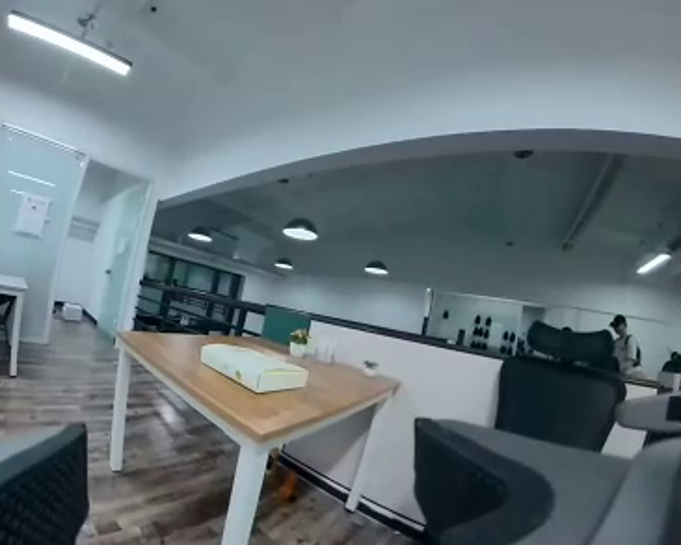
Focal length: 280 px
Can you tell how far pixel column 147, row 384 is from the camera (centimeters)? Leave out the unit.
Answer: 209.8
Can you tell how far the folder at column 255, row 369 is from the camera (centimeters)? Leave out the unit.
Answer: 77.4
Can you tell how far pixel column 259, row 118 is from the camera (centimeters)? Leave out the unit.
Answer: 253.5
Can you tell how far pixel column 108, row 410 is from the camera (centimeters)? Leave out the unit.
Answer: 141.3
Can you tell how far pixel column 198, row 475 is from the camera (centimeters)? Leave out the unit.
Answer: 116.5
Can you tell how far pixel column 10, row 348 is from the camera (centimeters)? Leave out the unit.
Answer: 148.7
